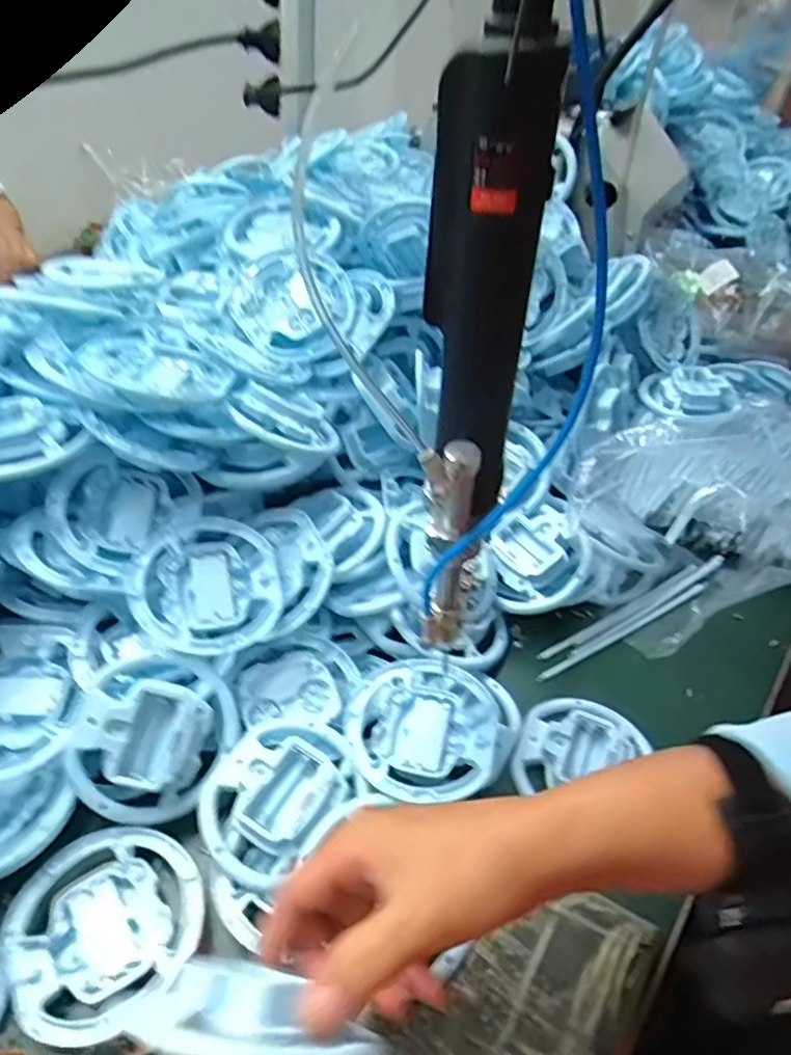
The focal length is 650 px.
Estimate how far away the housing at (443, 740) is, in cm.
45.3
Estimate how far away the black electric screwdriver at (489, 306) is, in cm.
29.0
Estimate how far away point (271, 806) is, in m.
0.396
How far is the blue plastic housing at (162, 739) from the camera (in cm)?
42.2
